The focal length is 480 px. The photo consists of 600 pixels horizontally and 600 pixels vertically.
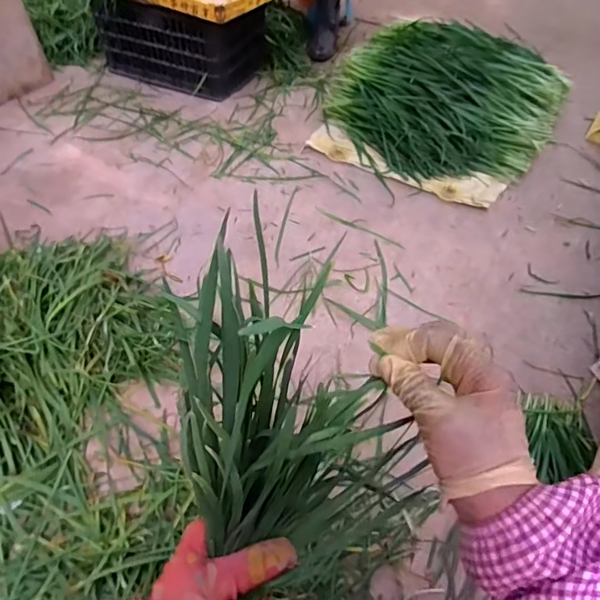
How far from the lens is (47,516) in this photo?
69.7cm

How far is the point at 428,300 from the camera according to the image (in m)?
0.965

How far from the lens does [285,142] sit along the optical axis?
4.203ft

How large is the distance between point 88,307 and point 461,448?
74.3cm

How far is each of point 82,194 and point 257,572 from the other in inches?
42.10

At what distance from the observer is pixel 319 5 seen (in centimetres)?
149.3

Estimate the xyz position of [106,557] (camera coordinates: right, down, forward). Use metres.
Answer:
(-0.258, 0.343, 0.638)

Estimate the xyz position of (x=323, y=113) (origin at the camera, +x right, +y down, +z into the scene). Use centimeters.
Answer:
(6.7, -53.0, 135.4)

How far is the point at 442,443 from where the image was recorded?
0.878 ft

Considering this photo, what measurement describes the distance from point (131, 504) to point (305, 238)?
2.032 ft

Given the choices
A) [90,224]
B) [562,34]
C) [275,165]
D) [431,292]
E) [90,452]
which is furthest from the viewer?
[562,34]

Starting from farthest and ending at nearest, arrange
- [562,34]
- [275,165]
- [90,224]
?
[562,34], [275,165], [90,224]

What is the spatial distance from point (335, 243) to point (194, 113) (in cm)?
63.4

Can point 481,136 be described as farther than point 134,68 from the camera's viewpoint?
No

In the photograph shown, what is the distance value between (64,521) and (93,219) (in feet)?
2.218

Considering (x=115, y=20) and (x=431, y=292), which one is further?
(x=115, y=20)

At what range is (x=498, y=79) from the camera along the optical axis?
4.005 ft

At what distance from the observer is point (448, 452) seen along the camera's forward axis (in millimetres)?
265

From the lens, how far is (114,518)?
0.681 metres

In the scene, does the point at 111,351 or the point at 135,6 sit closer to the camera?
the point at 111,351

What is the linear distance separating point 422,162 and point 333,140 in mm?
251

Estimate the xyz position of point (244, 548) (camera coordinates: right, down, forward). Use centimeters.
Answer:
(-3.9, 17.4, 33.4)

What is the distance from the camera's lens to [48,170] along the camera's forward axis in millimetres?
1213
